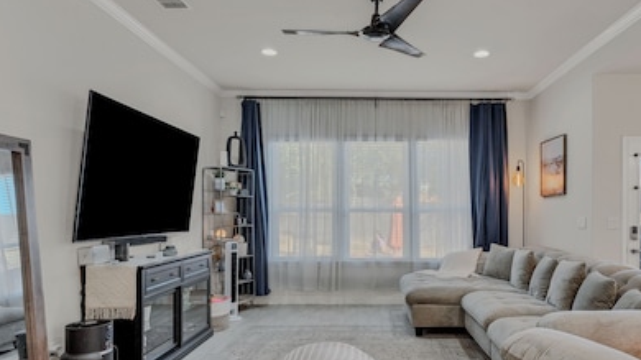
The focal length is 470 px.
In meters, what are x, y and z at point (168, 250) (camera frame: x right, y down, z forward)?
(-1.30, 0.63, 4.28)

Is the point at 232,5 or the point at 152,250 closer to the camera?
the point at 232,5

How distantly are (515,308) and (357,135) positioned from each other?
3310mm

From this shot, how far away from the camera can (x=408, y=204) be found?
6076mm

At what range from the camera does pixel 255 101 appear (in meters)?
6.30

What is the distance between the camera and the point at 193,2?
3735 mm

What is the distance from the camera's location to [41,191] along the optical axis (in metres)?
3.21

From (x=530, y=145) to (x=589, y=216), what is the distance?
1.93m

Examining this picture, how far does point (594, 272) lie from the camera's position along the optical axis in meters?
3.23

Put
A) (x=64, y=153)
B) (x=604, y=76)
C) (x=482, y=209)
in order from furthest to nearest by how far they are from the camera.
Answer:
(x=482, y=209) > (x=604, y=76) > (x=64, y=153)

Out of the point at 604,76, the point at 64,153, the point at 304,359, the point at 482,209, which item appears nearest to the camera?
the point at 304,359

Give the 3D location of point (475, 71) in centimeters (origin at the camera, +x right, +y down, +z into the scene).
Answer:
(177, -123, 518)

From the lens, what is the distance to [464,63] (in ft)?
16.1

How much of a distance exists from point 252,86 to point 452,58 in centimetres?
262

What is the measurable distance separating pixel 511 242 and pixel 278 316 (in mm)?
3194

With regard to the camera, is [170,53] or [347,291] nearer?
[170,53]

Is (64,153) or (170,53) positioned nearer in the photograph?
(64,153)

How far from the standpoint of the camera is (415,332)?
14.8 ft

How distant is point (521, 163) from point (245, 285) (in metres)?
3.98

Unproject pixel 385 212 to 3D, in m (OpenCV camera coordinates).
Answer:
(0.88, 0.44, 6.12)

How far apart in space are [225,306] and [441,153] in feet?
10.7

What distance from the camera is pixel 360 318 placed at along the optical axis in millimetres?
5313

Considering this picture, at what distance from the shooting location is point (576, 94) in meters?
4.69
